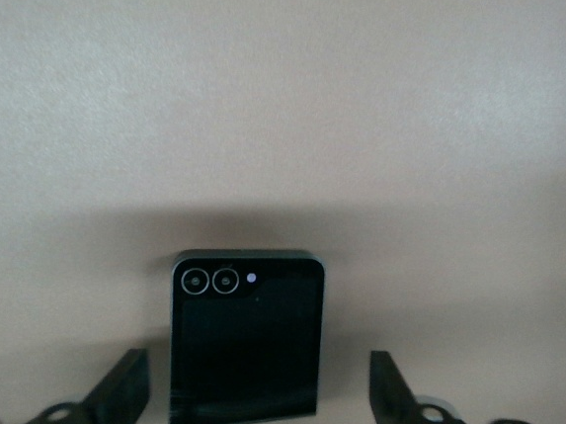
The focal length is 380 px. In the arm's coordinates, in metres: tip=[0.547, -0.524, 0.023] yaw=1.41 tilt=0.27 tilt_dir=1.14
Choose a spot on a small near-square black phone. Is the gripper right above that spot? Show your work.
Small near-square black phone: pixel (246, 344)
Where the gripper would land: (255, 350)
Gap right in the image ≈ -0.004 m
Gap up in the image ≈ 0.003 m
Image right, in the arm's axes = (cos(yaw), sin(yaw)) = (cos(1.41), sin(1.41)) = (0.160, 0.987)
Image up, in the arm's axes = (-sin(yaw), cos(yaw)) = (-0.987, 0.160)
Move = gap right × image right + gap up × image up = -0.004 × (0.160, 0.987) + 0.003 × (-0.987, 0.160) = (-0.004, -0.003) m
Goal = tip + move = (0.547, -0.524) + (-0.004, -0.003) = (0.543, -0.527) m
Distance to move = √((-0.004)² + (-0.003)²) = 0.005 m
Lined up (within 0.02 m)? 0.005 < 0.02, so yes
